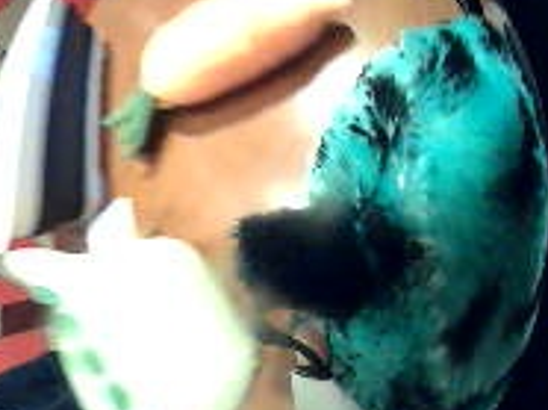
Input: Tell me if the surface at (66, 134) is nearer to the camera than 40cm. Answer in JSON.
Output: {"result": true}
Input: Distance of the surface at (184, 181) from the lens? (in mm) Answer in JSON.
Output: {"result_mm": 187}
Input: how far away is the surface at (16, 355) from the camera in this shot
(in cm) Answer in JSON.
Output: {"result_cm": 47.7}
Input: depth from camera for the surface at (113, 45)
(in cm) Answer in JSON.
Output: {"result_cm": 23.8}
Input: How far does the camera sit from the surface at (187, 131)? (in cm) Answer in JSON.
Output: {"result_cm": 18.9}
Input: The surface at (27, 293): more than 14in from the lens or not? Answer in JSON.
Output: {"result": true}
